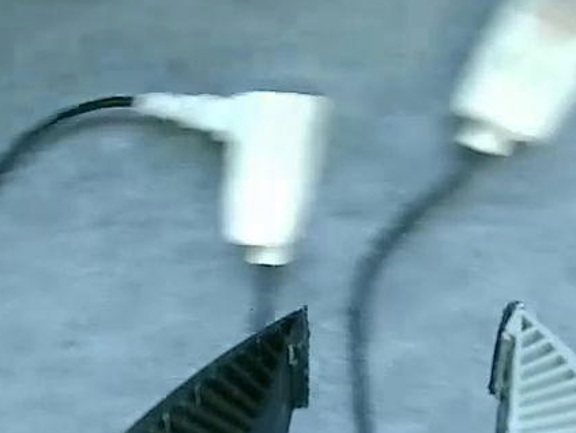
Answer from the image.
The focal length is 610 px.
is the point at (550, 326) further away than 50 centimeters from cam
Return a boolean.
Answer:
False
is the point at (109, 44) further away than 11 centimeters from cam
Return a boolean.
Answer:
True
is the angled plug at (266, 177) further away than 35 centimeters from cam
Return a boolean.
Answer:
False
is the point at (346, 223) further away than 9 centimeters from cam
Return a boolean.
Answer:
True
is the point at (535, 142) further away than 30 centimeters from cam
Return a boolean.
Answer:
False
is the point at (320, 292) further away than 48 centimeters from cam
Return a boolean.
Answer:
False
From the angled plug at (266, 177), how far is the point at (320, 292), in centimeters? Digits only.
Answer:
5.6
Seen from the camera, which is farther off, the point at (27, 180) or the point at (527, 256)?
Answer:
point at (27, 180)
